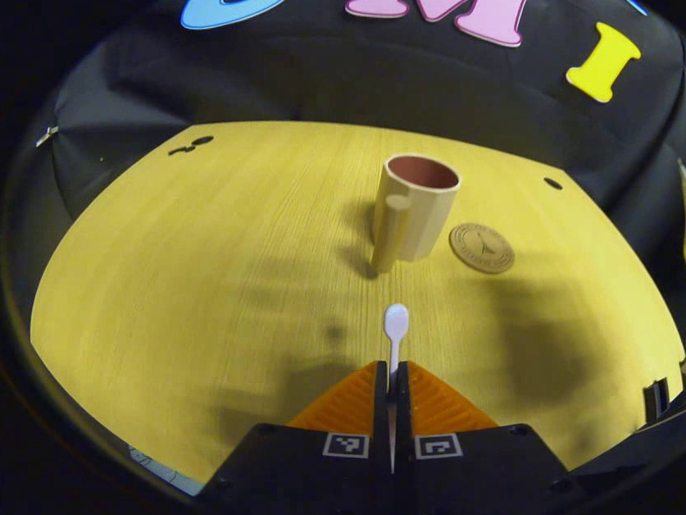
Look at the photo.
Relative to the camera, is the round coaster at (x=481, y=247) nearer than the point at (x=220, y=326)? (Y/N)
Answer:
N
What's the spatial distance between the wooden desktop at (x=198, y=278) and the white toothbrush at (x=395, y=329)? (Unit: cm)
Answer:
About 21.3 centimeters.
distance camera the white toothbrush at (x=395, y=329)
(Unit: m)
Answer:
Its depth is about 0.139 meters.
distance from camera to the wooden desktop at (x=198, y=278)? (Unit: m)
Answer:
Somewhere near 0.248 meters.
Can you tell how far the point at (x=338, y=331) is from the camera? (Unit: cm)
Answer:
Around 21.8 centimeters.
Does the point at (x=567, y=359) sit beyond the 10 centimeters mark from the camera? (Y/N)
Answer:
Y
